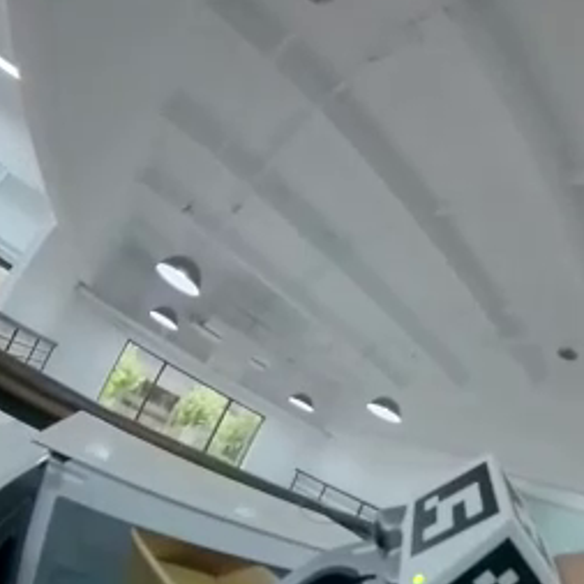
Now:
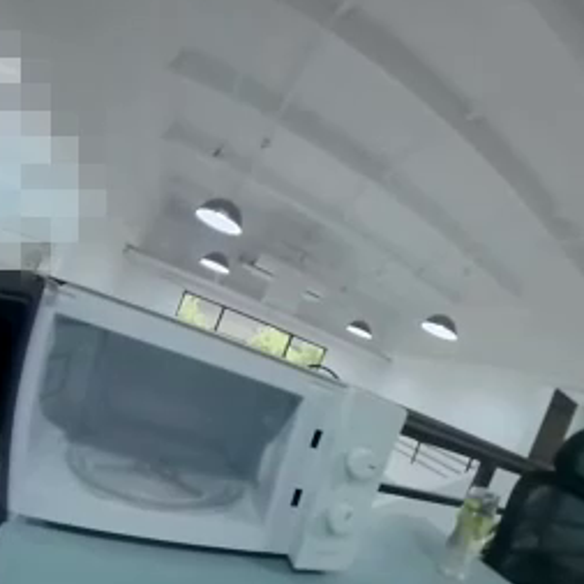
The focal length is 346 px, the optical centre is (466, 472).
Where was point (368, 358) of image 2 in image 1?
[307, 431]
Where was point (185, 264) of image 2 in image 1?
[135, 313]
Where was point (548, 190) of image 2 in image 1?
[499, 291]
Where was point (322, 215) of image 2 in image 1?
[280, 287]
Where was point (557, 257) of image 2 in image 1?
[501, 352]
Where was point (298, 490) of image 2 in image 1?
out of view
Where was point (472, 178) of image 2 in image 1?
[430, 273]
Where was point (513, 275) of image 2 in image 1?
[458, 365]
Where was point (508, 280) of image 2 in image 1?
[454, 369]
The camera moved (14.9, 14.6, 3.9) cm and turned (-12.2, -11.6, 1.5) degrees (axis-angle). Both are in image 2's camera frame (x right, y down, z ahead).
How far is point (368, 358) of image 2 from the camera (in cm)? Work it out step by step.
Same point in image 1: (307, 431)
Lens distortion: too large to triangulate
Depth ≈ 646.9 cm
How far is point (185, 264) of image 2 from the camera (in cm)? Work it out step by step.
Same point in image 1: (135, 313)
Lens distortion: too large to triangulate
Depth ≈ 445.0 cm
